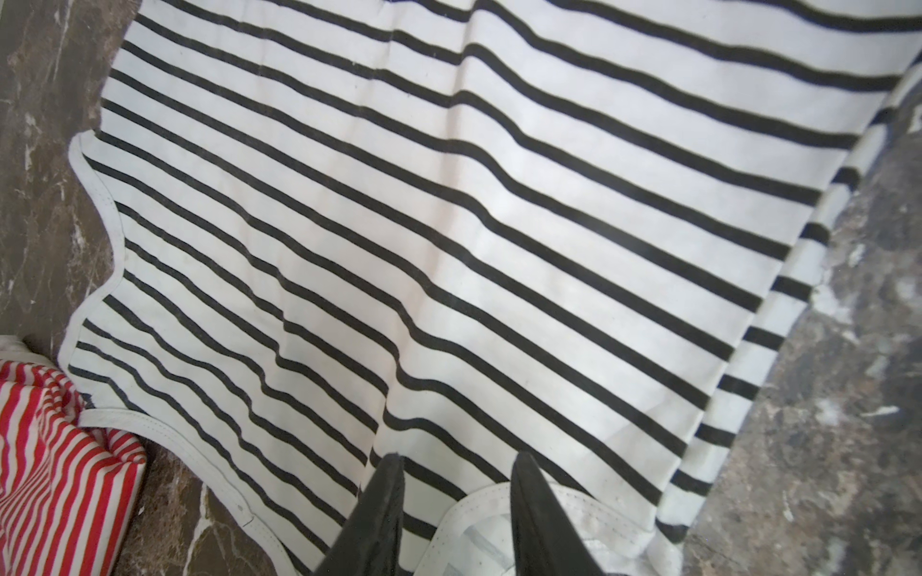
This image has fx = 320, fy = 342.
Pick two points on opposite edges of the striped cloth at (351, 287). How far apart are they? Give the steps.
Actual size: about 38.9 cm
Edge pixels: (103, 287), (810, 287)
Size in the image = 810 - 103 = 707 px
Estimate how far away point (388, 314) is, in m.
0.16
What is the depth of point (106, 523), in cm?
19.2
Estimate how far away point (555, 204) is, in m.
0.14
